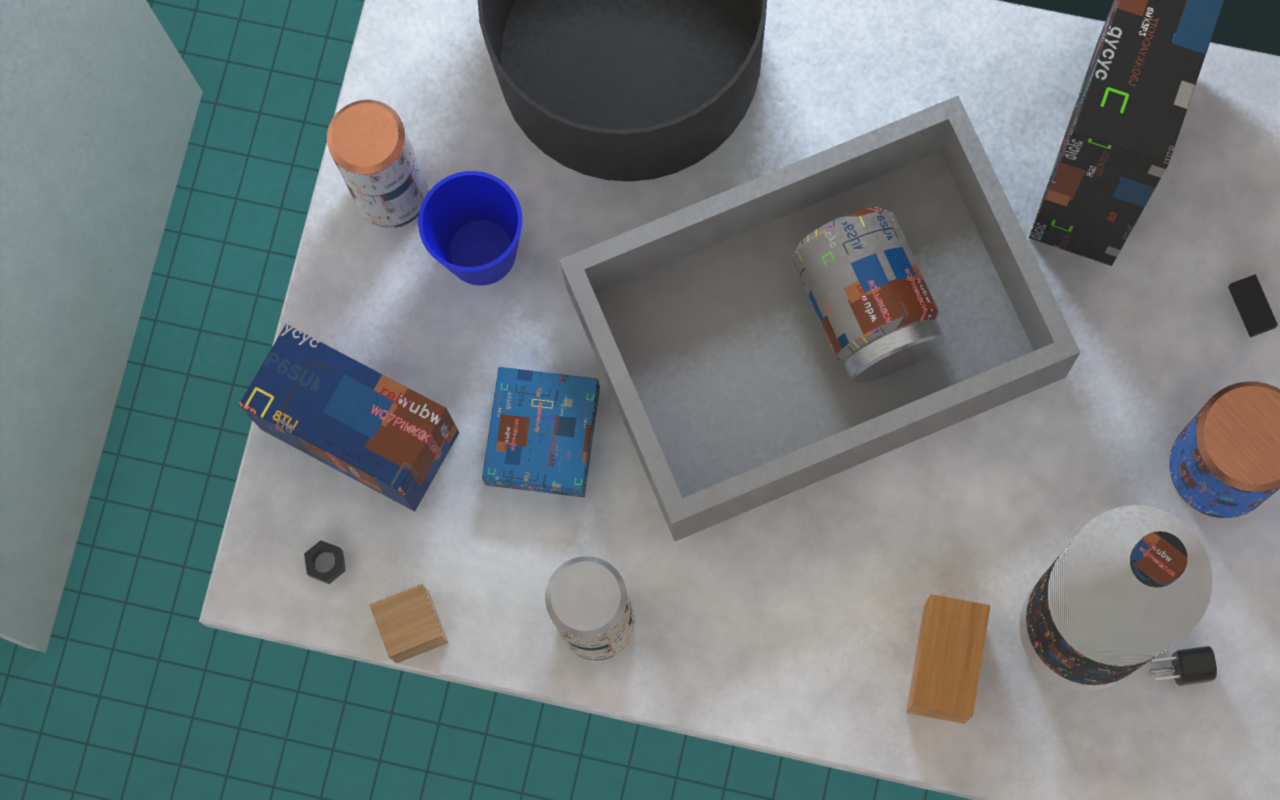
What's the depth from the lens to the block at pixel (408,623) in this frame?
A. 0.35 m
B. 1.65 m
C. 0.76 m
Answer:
B
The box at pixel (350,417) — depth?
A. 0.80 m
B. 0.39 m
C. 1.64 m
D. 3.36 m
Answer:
C
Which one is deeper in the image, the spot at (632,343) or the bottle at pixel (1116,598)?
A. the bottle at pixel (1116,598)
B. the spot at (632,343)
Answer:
B
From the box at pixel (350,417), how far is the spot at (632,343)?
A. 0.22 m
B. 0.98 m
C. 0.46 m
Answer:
A
